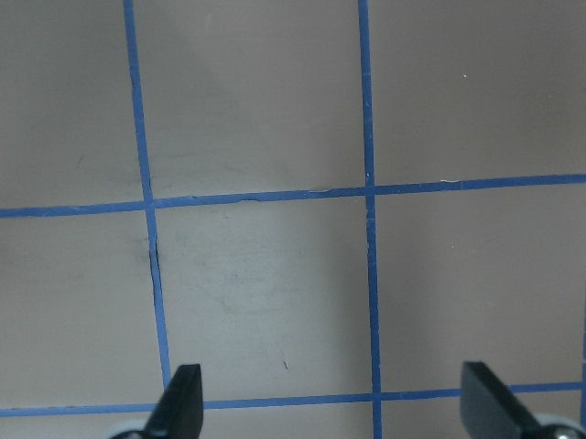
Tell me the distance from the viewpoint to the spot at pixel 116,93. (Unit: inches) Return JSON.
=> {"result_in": 17.5}
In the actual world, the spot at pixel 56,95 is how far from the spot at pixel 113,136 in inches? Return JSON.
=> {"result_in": 2.9}
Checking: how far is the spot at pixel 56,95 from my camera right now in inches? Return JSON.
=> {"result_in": 17.6}
